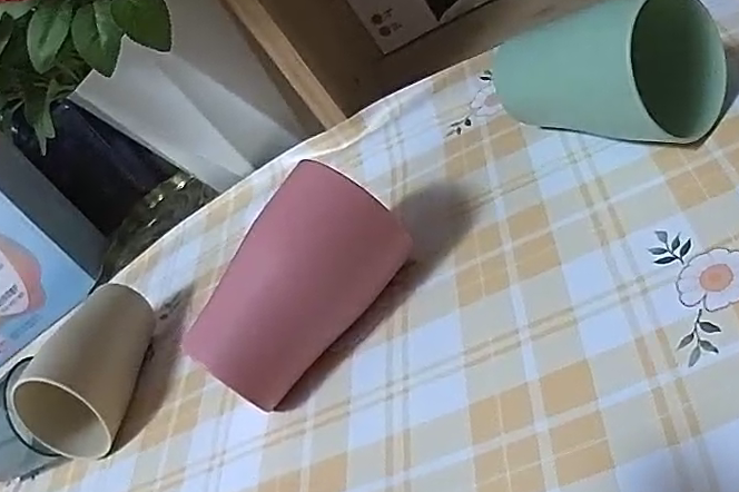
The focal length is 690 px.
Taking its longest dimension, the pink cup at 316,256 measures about 105 millimeters.
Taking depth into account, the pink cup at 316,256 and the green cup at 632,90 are 154 millimeters apart.
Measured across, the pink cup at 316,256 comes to 64 millimeters.
